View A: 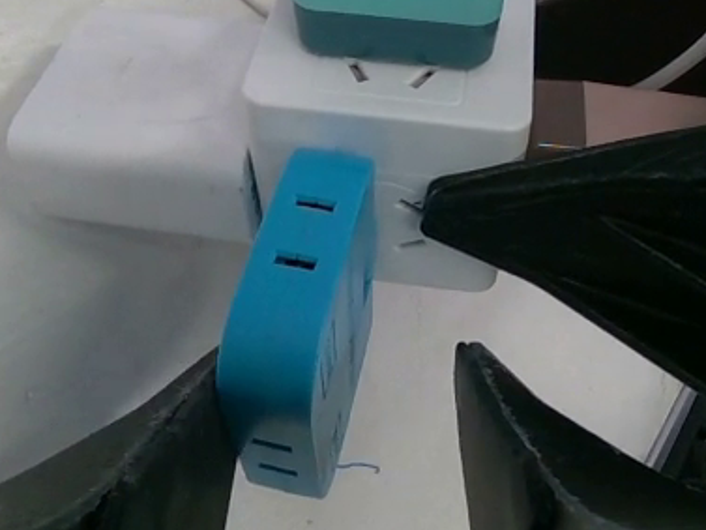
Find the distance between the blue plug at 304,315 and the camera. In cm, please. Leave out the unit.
12

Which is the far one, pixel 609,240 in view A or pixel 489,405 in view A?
pixel 609,240 in view A

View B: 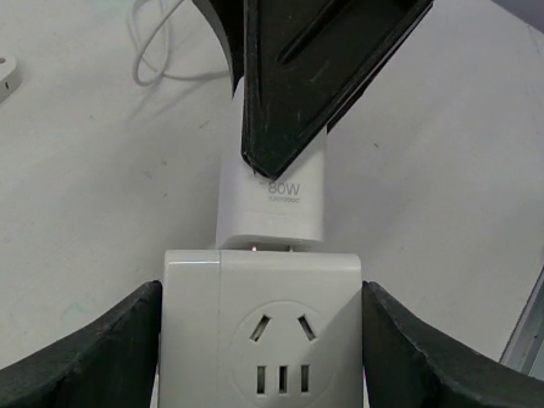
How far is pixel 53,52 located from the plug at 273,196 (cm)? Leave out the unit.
32

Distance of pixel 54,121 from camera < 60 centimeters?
Yes

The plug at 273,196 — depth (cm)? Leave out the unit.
14

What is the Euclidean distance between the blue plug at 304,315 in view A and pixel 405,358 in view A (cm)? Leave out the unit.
16

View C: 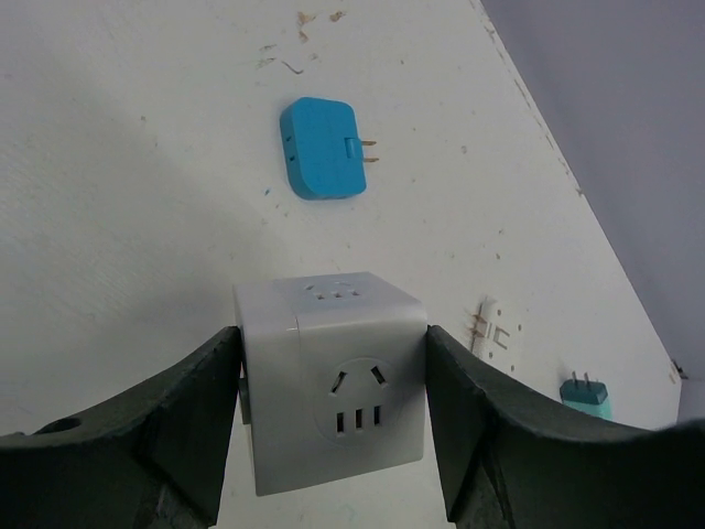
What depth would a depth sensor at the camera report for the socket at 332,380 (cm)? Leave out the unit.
13

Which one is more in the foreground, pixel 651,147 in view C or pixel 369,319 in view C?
pixel 369,319 in view C

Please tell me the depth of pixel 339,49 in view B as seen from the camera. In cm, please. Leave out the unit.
15

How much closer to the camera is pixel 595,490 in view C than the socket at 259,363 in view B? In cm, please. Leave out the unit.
8

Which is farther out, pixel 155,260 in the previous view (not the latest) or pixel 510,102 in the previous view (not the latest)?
pixel 510,102 in the previous view (not the latest)

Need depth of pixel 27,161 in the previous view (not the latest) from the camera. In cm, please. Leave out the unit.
33

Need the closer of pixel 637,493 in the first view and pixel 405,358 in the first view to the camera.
pixel 637,493 in the first view

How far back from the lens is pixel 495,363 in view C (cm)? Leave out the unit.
37

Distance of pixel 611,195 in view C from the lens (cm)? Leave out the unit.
58

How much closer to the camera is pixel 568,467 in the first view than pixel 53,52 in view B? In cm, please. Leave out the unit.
30

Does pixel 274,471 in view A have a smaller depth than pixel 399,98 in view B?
Yes

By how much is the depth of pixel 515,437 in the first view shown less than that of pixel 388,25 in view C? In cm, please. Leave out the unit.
26

